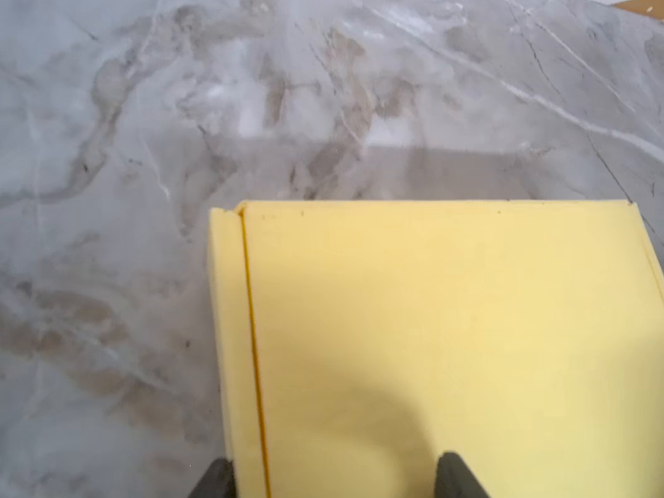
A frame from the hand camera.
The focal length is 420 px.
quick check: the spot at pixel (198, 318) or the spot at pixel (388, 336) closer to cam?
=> Pretty sure it's the spot at pixel (388, 336).
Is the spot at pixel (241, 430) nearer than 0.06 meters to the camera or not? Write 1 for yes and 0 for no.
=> 0
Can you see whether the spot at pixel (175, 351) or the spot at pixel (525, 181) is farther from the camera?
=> I think the spot at pixel (525, 181).
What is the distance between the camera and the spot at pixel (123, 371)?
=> I'd say 0.125 meters.
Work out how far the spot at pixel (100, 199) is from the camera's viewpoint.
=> Around 0.138 meters.
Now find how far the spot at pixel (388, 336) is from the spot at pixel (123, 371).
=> They're about 0.078 meters apart.
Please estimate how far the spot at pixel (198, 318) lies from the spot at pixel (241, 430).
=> About 0.055 meters, straight-line.
